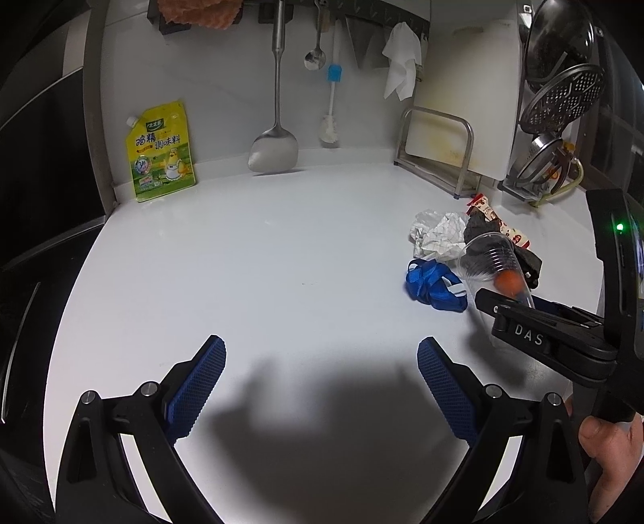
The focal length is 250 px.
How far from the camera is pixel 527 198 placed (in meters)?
0.392

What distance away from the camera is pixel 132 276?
216 mm

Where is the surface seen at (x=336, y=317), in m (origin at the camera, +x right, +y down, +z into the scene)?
(0.011, 0.039, 0.198)

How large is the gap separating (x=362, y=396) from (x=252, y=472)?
87 millimetres

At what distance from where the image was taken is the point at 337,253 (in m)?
0.267

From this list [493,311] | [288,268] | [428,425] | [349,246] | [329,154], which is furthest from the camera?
[329,154]

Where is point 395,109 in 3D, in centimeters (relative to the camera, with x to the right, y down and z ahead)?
(18.1, -39.9, 50.0)

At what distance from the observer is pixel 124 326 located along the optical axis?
0.166m

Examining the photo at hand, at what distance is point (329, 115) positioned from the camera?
45.3cm

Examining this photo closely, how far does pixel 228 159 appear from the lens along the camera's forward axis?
0.429m

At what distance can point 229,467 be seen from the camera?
0.334 ft

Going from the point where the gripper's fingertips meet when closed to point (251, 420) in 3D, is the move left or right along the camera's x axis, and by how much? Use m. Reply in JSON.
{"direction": "left", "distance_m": 0.043}

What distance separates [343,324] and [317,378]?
0.052m

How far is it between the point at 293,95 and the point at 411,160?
32.7cm

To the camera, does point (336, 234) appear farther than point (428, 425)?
Yes

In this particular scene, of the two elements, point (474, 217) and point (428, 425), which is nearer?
point (428, 425)

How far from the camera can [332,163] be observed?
0.532m

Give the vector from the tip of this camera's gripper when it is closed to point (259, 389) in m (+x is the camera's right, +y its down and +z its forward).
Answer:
(-0.041, 0.044, 0.015)

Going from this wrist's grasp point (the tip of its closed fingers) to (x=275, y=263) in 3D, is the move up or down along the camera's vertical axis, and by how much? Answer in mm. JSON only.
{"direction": "up", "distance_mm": 41}

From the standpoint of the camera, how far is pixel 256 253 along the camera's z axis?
258mm

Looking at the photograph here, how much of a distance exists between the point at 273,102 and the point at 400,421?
0.520 meters

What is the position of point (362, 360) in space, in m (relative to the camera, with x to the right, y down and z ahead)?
(0.029, 0.066, 0.168)

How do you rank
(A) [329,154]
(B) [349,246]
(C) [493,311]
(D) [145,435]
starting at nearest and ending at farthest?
(D) [145,435]
(C) [493,311]
(B) [349,246]
(A) [329,154]

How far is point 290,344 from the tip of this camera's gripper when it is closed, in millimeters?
55

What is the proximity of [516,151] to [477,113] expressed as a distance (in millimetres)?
127

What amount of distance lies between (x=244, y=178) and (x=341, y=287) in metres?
0.334

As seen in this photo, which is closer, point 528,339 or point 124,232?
point 528,339
